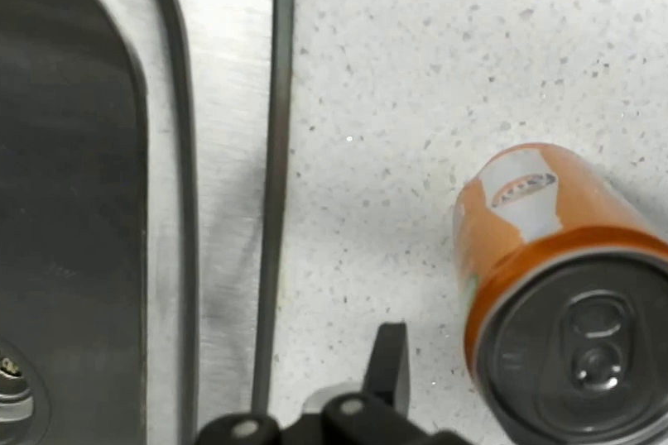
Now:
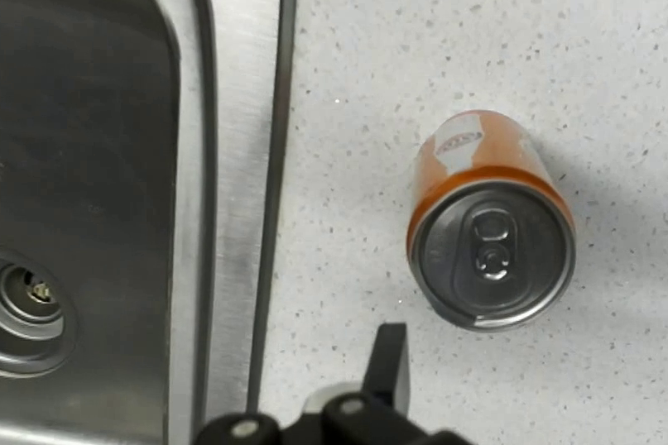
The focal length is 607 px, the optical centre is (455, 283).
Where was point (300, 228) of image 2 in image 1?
[306, 299]
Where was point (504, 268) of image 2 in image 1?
[614, 375]
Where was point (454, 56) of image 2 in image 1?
[498, 76]
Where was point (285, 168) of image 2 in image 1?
[284, 225]
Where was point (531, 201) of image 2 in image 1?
[654, 276]
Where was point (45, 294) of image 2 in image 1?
[15, 368]
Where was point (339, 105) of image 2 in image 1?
[352, 144]
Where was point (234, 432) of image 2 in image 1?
on the gripper
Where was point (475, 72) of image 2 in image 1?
[526, 95]
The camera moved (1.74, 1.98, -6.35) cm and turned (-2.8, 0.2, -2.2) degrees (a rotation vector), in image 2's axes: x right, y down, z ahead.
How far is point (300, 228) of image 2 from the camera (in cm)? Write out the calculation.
In image 1: (306, 299)
Lens distortion: small
With the camera's turn undone = (306, 299) rotated by (2.8, -0.2, 2.2) degrees = (304, 264)
Parallax in y = 264 - 228 = 36 px
Pixels from centre = 264 - 283 = -19 px
Depth = (focal length * move down - pixels from centre * move ahead) / parallax = (607 * 1.98 - (-19) * (-6.35)) / 36 = (1201.86 - 120.65) / 36 = 1081.21 / 36 = 30.0 cm
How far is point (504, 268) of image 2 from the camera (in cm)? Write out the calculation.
In image 1: (614, 375)
Lens distortion: small
With the camera's turn undone = (614, 375) rotated by (2.8, -0.2, 2.2) degrees = (608, 351)
Parallax in x = 608 - 504 = 104 px
Pixels from centre = 608 - 455 = 153 px
Depth = (focal length * move right - pixels from centre * move ahead) / parallax = (607 * 1.74 - 153 * (-6.35)) / 104 = (1056.18 - (-971.55)) / 104 = 2027.73 / 104 = 19.5 cm
